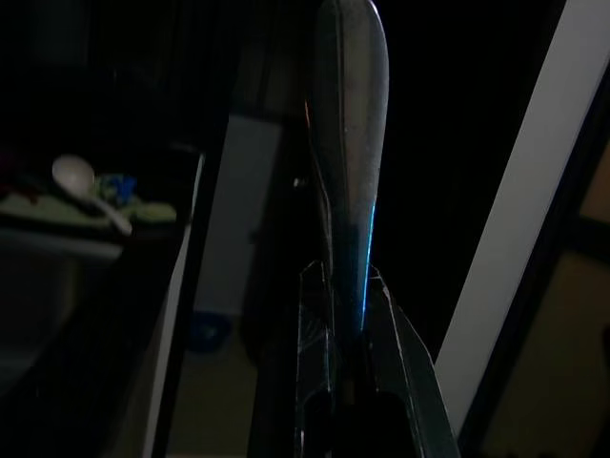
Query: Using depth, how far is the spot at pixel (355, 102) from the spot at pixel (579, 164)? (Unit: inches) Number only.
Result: 43.9
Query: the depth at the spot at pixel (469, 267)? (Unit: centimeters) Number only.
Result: 102.7
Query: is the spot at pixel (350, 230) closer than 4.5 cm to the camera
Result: nope
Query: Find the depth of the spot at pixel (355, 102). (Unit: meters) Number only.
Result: 0.083
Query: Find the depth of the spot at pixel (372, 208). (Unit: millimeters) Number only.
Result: 80
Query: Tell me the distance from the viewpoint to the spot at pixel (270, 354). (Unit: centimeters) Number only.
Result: 7.6
